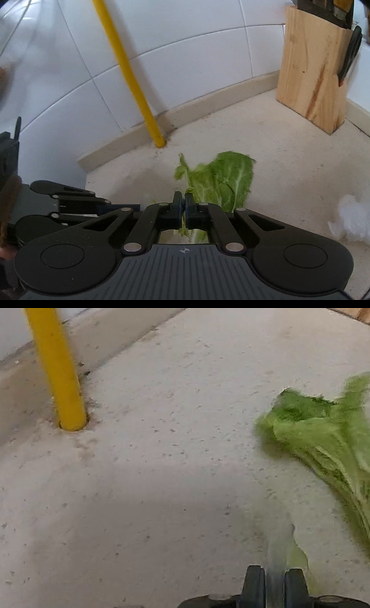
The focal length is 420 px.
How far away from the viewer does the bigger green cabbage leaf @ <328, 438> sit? Approximately 22.9 centimeters
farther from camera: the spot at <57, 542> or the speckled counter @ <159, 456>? The speckled counter @ <159, 456>
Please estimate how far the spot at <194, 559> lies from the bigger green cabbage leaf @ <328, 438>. Approximately 10.2 centimeters
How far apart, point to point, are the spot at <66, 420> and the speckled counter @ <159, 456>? Approximately 6.3 centimeters
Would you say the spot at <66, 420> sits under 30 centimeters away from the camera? Yes
